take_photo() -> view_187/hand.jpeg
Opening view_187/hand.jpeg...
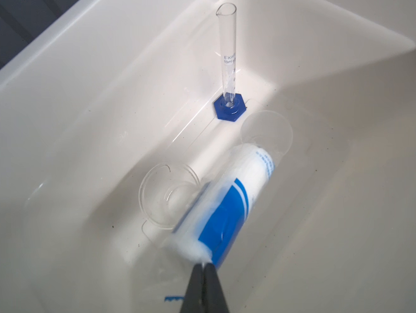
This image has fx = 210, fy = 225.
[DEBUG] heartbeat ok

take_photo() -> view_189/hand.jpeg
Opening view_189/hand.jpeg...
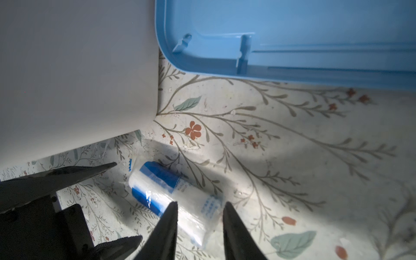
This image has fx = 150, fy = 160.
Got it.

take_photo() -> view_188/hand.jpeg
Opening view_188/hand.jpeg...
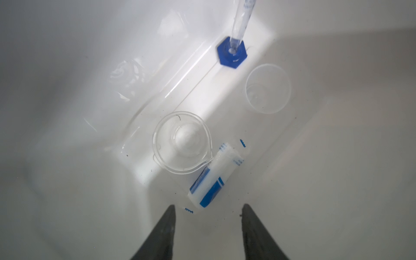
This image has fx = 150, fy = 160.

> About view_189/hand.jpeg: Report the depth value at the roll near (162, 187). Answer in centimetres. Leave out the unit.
12.3
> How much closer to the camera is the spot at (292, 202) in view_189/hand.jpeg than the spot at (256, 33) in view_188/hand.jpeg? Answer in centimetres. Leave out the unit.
11.1
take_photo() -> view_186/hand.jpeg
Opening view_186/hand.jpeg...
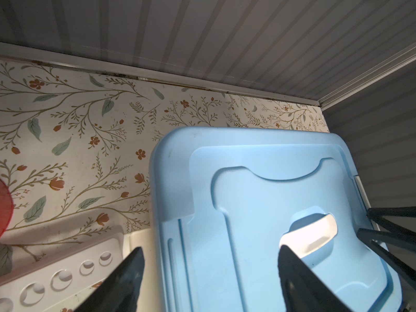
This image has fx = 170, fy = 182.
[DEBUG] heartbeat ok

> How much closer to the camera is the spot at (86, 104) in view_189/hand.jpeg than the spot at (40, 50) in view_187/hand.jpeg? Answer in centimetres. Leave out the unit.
5.0
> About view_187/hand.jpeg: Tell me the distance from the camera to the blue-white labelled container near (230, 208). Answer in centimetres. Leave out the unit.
11.0
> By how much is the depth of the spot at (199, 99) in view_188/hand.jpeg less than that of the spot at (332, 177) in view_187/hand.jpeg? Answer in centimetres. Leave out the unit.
3.9
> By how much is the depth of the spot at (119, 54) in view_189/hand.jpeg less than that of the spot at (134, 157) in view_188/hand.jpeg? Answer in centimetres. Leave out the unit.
11.7
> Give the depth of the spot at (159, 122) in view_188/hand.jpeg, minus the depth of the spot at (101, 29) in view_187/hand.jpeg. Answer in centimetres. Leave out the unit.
6.3
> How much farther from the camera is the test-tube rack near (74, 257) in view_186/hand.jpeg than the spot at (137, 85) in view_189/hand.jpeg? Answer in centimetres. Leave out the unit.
8.2
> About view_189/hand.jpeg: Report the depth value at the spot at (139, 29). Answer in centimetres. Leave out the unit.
10.5
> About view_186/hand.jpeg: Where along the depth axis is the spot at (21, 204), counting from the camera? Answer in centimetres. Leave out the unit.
22.0
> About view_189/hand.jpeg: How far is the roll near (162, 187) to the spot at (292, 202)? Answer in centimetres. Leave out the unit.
9.9
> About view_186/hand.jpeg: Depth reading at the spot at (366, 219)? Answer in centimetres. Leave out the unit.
26.3
